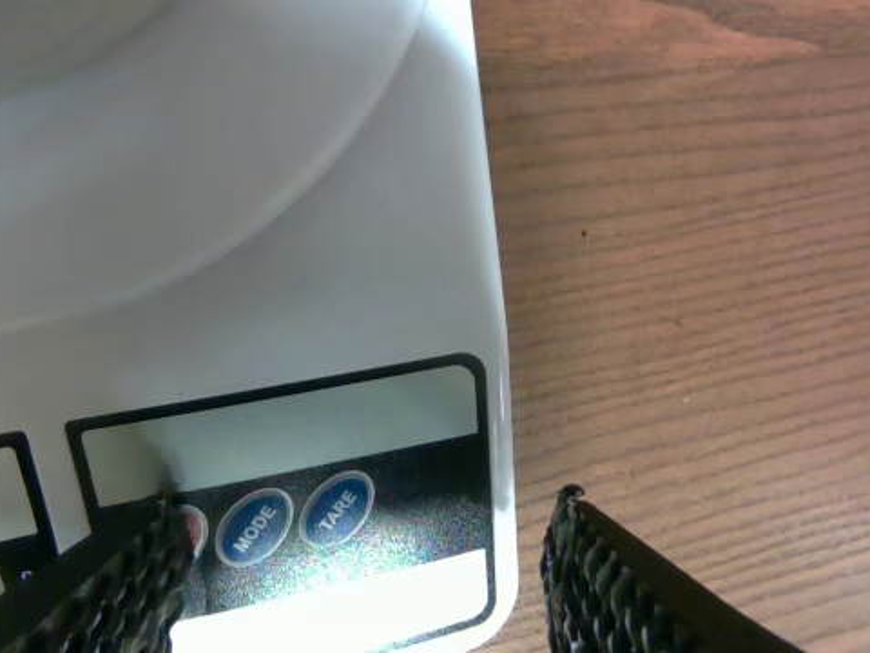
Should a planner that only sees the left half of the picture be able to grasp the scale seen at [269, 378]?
yes
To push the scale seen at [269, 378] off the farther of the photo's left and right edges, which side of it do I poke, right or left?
left
